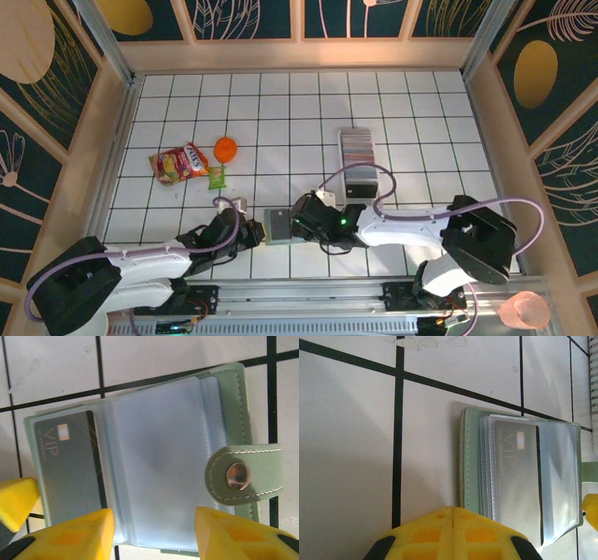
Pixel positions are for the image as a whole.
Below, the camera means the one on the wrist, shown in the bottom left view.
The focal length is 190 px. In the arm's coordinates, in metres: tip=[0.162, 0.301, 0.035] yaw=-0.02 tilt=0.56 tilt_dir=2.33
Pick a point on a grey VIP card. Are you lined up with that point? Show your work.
Grey VIP card: pixel (66, 467)
Where the gripper would land: (164, 506)
Gap right in the image ≈ -0.070 m
Gap up in the image ≈ 0.021 m
Image right, in the arm's axes = (cos(yaw), sin(yaw)) = (cos(-0.02), sin(-0.02)) = (1.000, -0.020)
Image up, in the arm's axes = (-sin(yaw), cos(yaw)) = (0.020, 1.000)
Move = gap right × image right + gap up × image up = -0.070 × (1.000, -0.020) + 0.021 × (0.020, 1.000) = (-0.070, 0.022) m
Target = tip + move = (0.162, 0.301) + (-0.070, 0.022) = (0.092, 0.323) m
Length of the move = √((-0.070)² + 0.022²) = 0.073 m
Lined up (within 0.02 m)? 0.073 ≥ 0.02, so no
